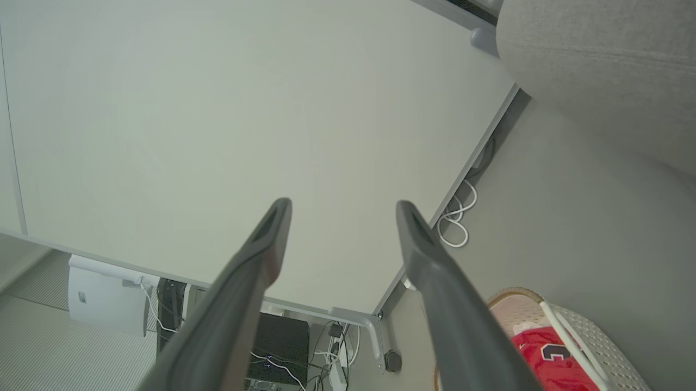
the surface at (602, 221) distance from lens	443 mm
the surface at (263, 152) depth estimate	686 mm
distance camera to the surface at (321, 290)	937 mm
